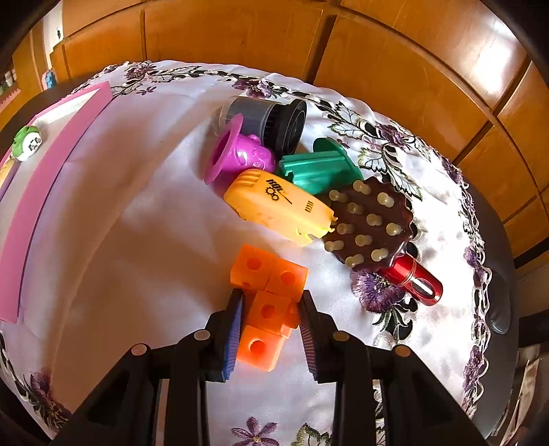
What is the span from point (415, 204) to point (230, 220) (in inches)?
7.69

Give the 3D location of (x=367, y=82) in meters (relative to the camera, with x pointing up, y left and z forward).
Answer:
(0.283, -0.176, 0.271)

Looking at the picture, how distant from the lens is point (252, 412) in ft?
0.291

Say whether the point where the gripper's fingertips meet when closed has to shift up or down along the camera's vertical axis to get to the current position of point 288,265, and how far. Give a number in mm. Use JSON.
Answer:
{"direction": "up", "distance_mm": 23}

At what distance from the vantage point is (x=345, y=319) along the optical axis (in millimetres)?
124

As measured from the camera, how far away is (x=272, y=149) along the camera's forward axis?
0.145 meters

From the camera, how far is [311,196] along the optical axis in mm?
128

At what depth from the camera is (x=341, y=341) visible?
0.071 m

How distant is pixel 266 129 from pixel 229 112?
0.119 ft

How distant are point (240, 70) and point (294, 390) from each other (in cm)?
38.9

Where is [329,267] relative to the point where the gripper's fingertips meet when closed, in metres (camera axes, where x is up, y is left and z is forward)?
(0.017, -0.040, 0.010)

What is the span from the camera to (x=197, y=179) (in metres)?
0.147

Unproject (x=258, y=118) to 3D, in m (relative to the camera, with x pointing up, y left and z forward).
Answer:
(0.091, 0.008, 0.141)

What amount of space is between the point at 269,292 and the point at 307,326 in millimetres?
29

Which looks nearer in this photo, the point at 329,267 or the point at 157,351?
the point at 157,351

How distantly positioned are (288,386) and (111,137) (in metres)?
0.257

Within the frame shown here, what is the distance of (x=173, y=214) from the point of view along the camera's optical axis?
0.132 meters

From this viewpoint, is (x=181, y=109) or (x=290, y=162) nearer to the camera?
(x=290, y=162)

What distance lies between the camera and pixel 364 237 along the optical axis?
0.114 metres

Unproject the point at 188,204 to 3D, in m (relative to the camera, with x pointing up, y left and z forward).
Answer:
(0.025, 0.056, 0.138)

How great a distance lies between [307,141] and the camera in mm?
193

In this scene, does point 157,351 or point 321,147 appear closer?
point 157,351

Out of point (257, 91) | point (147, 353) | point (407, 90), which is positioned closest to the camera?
point (147, 353)

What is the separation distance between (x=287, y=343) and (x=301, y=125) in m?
0.168

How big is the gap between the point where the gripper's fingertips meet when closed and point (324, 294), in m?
0.034

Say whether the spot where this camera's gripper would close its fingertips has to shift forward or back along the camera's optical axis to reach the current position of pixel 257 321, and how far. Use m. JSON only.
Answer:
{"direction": "back", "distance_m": 0.030}

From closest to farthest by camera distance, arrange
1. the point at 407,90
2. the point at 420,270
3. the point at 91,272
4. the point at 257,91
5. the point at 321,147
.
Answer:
the point at 91,272 < the point at 420,270 < the point at 321,147 < the point at 257,91 < the point at 407,90
